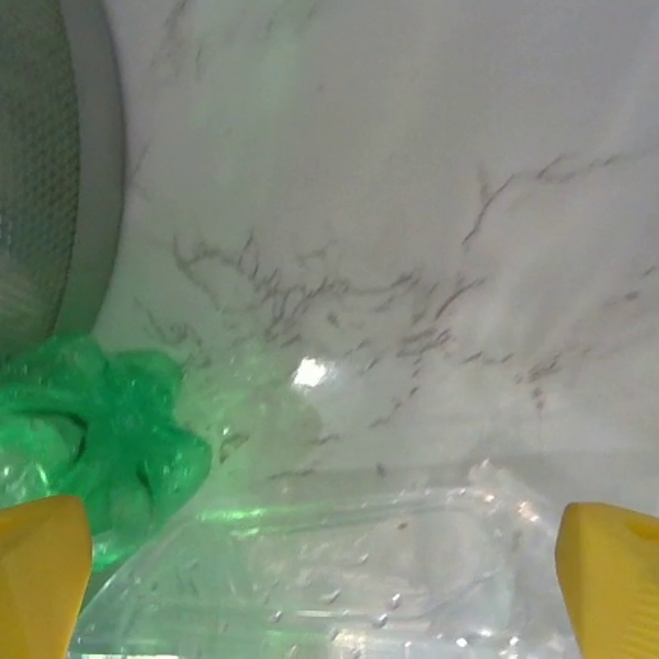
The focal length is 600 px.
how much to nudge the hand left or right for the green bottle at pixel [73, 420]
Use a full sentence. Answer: Relative to the jaws, the side-to-side position of the green bottle at pixel [73, 420] is 0.061m left.
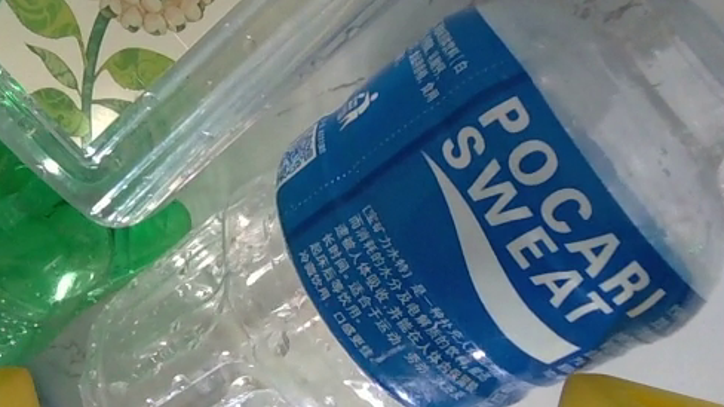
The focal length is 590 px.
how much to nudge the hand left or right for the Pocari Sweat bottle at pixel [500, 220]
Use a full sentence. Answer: Relative to the jaws, the side-to-side position of the Pocari Sweat bottle at pixel [500, 220] is 0.027m right.
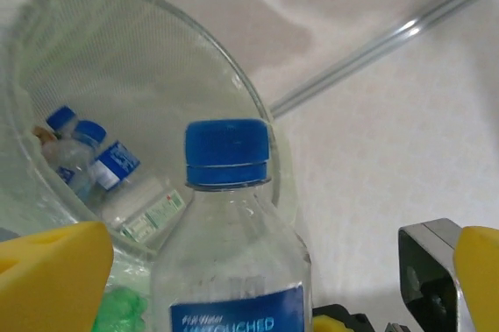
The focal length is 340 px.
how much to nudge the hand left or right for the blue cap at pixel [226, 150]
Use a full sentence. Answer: Relative to the jaws, the side-to-side position of the blue cap at pixel [226, 150] is 0.019m left.
